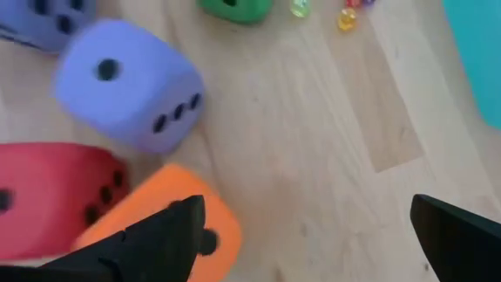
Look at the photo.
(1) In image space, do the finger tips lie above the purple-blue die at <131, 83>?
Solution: No.
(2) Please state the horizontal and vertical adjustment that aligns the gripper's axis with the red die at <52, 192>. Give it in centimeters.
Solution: It's 16.0 cm to the left and 3.0 cm down.
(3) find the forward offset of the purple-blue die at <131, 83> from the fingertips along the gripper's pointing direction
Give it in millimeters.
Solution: Around 104 mm forward.
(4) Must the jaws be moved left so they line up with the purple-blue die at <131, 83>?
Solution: yes
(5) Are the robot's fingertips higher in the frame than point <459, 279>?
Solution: Yes.
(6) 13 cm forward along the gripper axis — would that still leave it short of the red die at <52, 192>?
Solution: no
